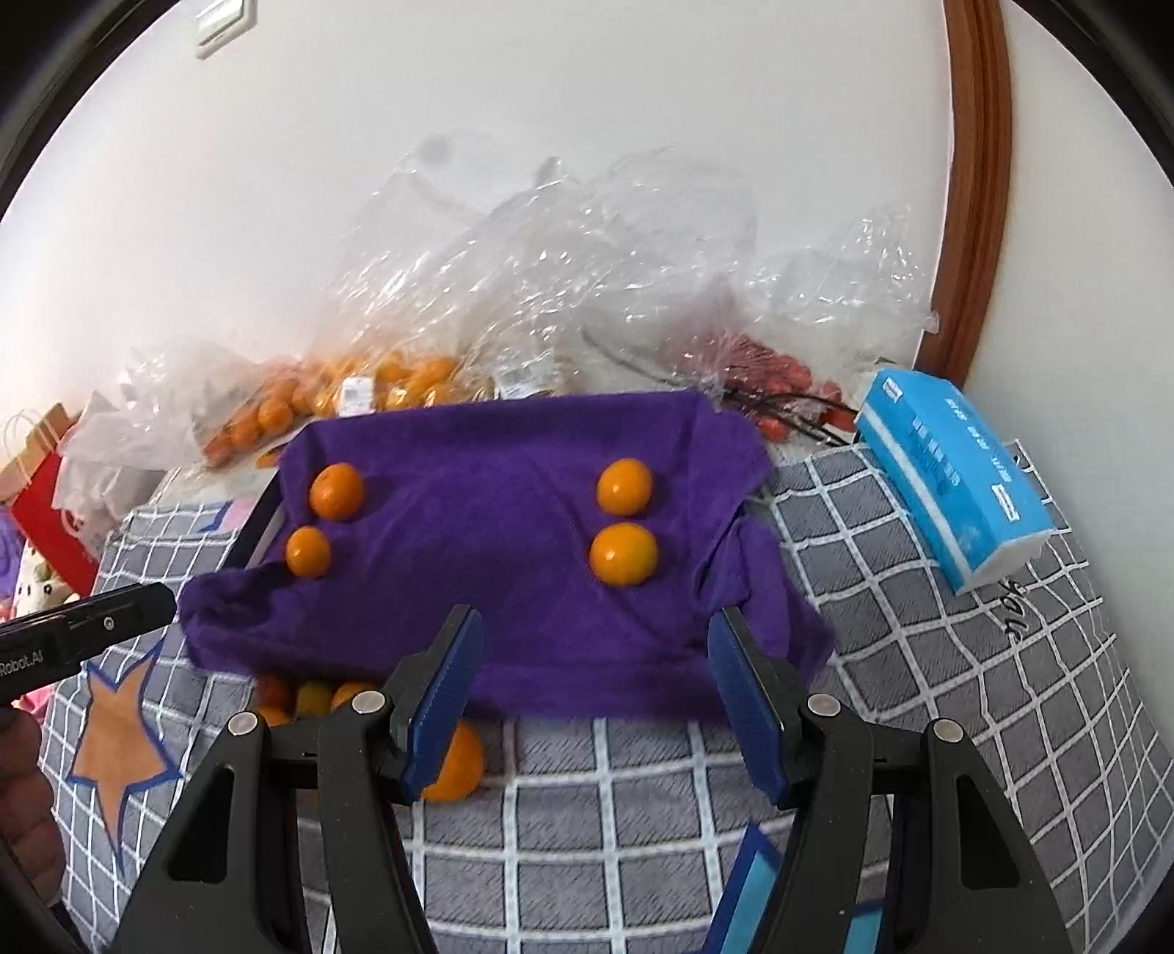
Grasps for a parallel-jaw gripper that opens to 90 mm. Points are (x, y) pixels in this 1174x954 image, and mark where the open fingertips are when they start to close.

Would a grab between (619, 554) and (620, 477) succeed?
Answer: No

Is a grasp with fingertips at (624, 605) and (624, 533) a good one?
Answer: Yes

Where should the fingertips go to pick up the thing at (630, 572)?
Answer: [[627, 622], [632, 521]]

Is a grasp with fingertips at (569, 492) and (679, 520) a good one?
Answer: Yes

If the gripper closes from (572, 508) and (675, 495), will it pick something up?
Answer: Yes

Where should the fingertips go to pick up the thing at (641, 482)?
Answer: [[580, 500], [668, 498]]

